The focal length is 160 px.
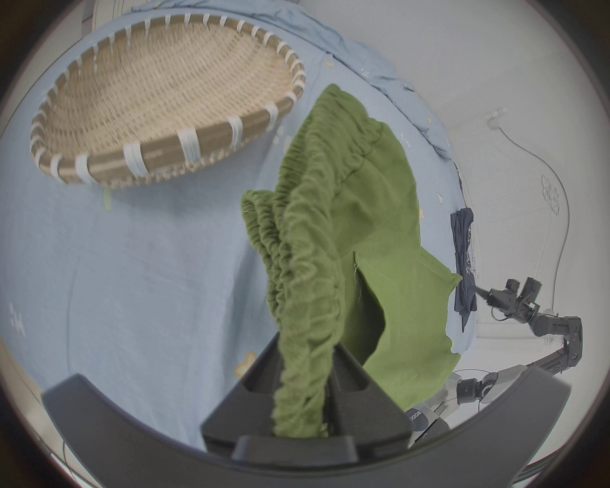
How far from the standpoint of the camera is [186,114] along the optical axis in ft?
0.405

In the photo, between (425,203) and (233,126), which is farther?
(425,203)

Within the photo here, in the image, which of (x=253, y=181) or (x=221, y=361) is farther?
(x=253, y=181)

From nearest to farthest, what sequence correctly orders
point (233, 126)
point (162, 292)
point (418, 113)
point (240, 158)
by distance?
1. point (233, 126)
2. point (162, 292)
3. point (240, 158)
4. point (418, 113)

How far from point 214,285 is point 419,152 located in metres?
0.659

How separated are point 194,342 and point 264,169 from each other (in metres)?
0.172

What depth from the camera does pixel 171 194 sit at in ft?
0.378

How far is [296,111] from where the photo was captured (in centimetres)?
19.7

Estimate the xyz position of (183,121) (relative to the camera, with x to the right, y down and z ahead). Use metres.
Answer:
(-0.125, -0.128, 0.122)

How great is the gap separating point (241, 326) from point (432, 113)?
3.522ft

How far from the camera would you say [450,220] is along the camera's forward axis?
1.563ft

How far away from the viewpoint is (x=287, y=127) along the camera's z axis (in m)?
0.182

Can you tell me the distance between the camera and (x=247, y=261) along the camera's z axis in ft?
0.458

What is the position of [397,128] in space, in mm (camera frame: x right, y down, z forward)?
(281, -347, 389)

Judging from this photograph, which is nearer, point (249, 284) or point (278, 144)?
point (249, 284)

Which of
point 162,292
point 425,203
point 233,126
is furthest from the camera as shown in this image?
point 425,203

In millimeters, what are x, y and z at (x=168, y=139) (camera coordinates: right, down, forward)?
(-65, -50, 56)

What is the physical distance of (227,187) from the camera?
0.459 ft

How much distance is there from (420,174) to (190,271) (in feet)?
1.807

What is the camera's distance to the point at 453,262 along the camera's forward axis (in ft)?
1.382

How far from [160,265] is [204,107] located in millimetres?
172

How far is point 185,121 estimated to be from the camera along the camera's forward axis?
123mm
